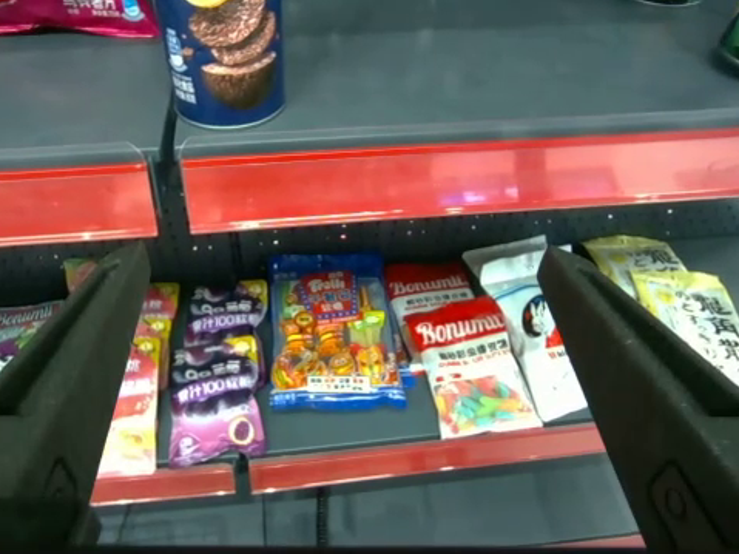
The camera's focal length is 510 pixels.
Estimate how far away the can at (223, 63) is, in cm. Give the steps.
Actual size ≈ 5.9 cm
Edges: (168, 63), (281, 63)
Apparent size = 281 − 168 = 113 px
Depth = focal length × actual size ÷ apparent size = 510 × 5.9 ÷ 113 = 26.6 cm
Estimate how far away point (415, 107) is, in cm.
29.7
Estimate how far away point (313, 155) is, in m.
0.269
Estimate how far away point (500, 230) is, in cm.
77.4
